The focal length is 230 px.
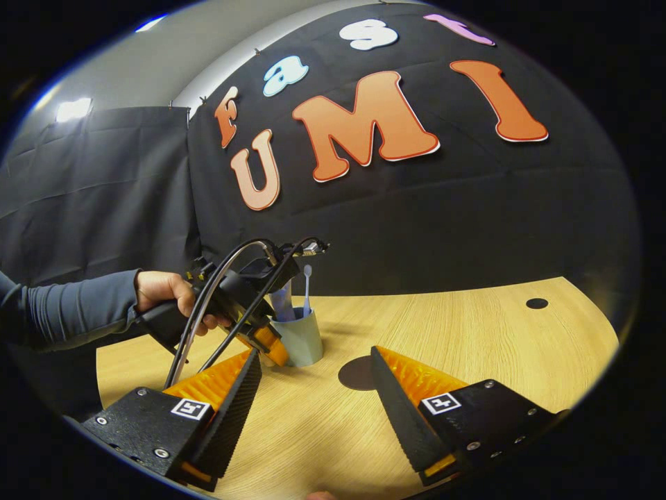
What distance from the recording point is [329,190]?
0.675 m

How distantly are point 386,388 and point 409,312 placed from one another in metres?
0.431

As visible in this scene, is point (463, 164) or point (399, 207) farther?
point (399, 207)

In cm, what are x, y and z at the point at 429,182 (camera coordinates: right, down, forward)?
(24.2, -19.2, 51.6)

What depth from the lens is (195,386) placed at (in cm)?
7.6

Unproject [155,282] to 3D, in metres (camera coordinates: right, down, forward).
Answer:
(-0.214, 0.040, 0.214)

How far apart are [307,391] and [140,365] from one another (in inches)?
19.07

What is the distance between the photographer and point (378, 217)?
61.6 cm

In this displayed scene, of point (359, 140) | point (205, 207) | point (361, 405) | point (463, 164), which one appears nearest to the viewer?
point (361, 405)

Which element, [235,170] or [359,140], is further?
[235,170]

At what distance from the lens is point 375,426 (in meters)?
0.181

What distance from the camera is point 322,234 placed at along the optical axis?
2.395ft

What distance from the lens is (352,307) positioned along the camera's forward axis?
0.612 meters

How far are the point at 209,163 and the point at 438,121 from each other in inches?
40.08

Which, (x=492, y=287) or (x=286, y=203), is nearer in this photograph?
(x=492, y=287)

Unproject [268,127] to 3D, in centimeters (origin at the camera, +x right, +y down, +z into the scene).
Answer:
(-22.4, -53.8, 73.4)

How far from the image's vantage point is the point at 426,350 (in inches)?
12.68

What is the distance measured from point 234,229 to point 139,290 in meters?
0.770

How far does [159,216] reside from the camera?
89.8cm

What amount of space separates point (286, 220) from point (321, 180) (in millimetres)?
216

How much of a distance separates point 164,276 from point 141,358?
1.575 ft

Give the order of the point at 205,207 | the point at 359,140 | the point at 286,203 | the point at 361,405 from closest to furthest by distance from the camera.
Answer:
the point at 361,405
the point at 359,140
the point at 286,203
the point at 205,207

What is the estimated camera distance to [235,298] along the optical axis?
0.791 feet
